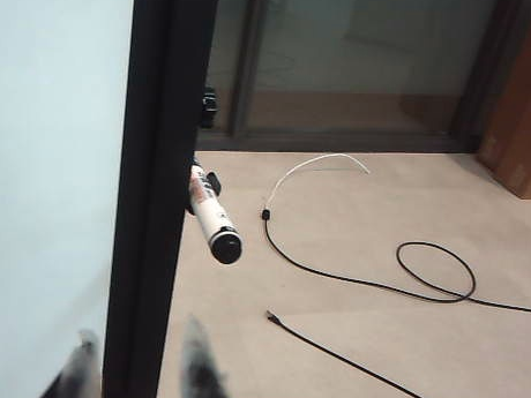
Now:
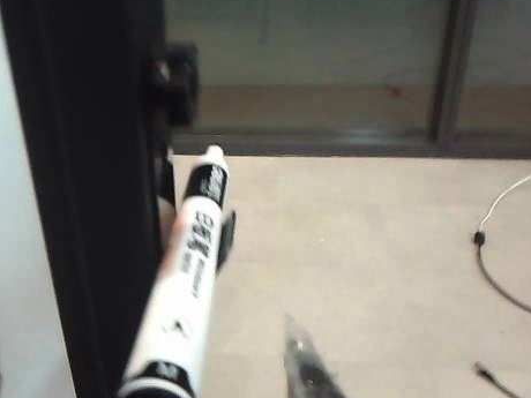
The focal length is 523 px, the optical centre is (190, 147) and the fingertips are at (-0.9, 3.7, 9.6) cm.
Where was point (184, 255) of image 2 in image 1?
[205, 190]
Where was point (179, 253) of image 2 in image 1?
[202, 190]
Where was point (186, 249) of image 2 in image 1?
[204, 188]
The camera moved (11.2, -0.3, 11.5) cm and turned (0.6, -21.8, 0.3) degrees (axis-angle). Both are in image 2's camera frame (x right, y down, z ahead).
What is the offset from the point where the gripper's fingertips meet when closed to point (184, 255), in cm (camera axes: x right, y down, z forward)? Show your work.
Same point in image 1: (205, 190)
Lens distortion: small
With the camera's turn undone = (205, 190) rotated by (-0.6, 21.8, -0.3) degrees = (417, 199)
Parallax in x = 417 − 184 = 233 px
Pixels from centre = 417 − 190 = 227 px
Depth = (focal length × move right − pixels from centre × move ahead) / parallax = (523 × 11.2 − 227 × 11.5) / 233 = (5857.6 − 2610.5) / 233 = 3247.1 / 233 = 13.9 cm
Right of the camera = (x − centre x) × depth / focal length = (184 − 190) × 13.9 / 523 = -0.2 cm
Down from the camera = (y − centre y) × depth / focal length = (255 − 147) × 13.9 / 523 = 2.9 cm
Offset = (right, down, depth) − fingertips = (-0.2, 2.9, 13.9) − (-0.9, 3.7, 9.6) = (0.7, -0.8, 4.3) cm
Between the fingers? no
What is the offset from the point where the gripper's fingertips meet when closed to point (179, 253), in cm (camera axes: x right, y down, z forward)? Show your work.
Same point in image 1: (202, 190)
Lens distortion: small
With the camera's turn undone = (202, 190) rotated by (-0.6, 21.8, -0.3) degrees = (414, 199)
Parallax in x = 414 − 179 = 235 px
Pixels from centre = 414 − 190 = 224 px
Depth = (focal length × move right − pixels from centre × move ahead) / parallax = (523 × 11.2 − 224 × 11.5) / 235 = (5857.6 − 2576) / 235 = 3281.6 / 235 = 14.0 cm
Right of the camera = (x − centre x) × depth / focal length = (179 − 190) × 14.0 / 523 = -0.3 cm
Down from the camera = (y − centre y) × depth / focal length = (253 − 147) × 14.0 / 523 = 2.8 cm
Offset = (right, down, depth) − fingertips = (-0.3, 2.8, 14.0) − (-0.9, 3.7, 9.6) = (0.6, -0.9, 4.4) cm
Between the fingers? no
